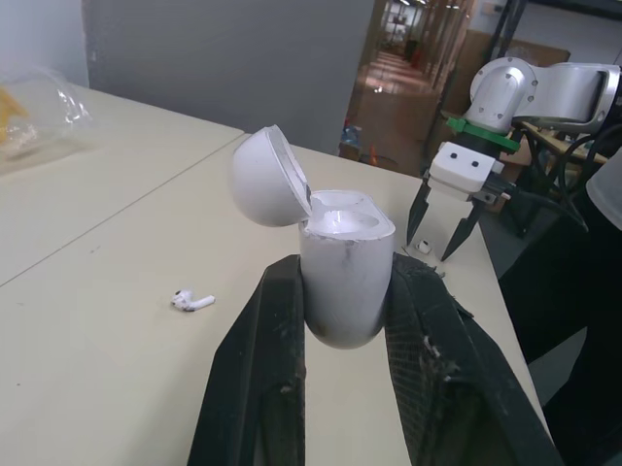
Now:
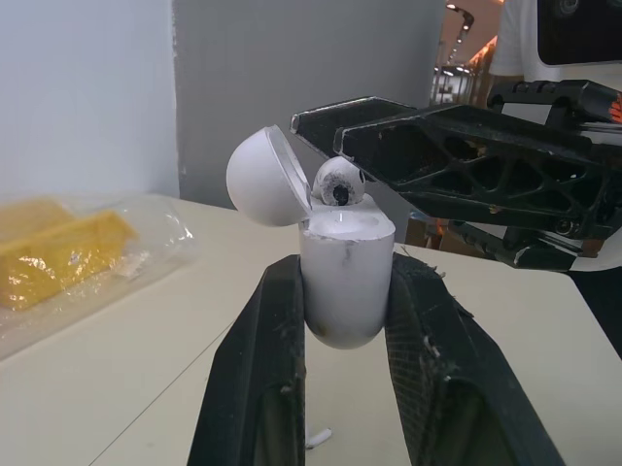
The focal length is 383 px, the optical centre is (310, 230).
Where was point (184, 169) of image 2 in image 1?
[94, 55]
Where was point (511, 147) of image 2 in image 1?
moved
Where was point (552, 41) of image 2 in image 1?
moved
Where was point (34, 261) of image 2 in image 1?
out of view
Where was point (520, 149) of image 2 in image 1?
moved
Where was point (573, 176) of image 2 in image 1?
moved
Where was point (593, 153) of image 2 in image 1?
moved
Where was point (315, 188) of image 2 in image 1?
moved
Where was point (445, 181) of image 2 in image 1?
moved
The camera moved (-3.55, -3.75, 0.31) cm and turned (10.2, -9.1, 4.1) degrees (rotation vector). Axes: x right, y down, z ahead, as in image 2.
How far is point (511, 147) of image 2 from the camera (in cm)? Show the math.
In image 1: it moved, so can't triangulate
Depth by eye ≈ 8.8 cm
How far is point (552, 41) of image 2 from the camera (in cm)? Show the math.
In image 1: it moved, so can't triangulate
Depth by eye ≈ 11.1 cm
